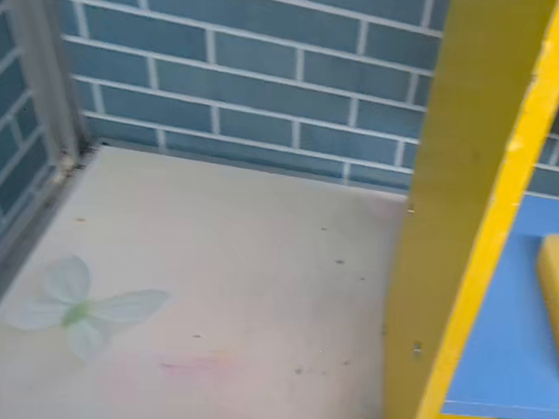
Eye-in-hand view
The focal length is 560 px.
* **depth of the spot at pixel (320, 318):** 52.7 cm
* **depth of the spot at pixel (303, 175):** 72.5 cm
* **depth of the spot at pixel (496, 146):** 20.6 cm
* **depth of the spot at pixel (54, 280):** 56.3 cm
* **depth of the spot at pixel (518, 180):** 20.0 cm
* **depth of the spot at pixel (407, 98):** 63.9 cm
